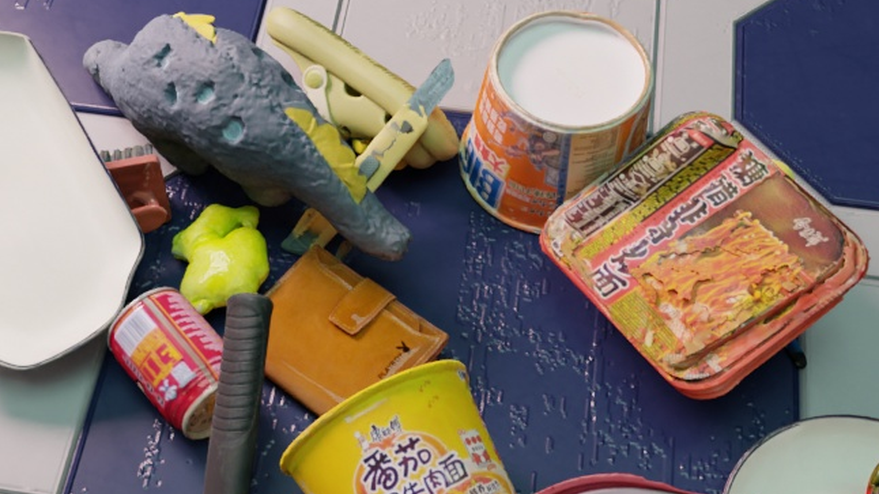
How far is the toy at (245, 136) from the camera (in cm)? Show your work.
Edge pixels: (157, 16), (401, 259)
Real span ≈ 25.8 cm
Apparent span = √((401 − 157)² + (259 − 16)²) = 344 px
Focal length ≈ 1250 px
Distance from the camera = focal length × real span / apparent span = 1250 × 25.8 / 344 = 93.8 cm
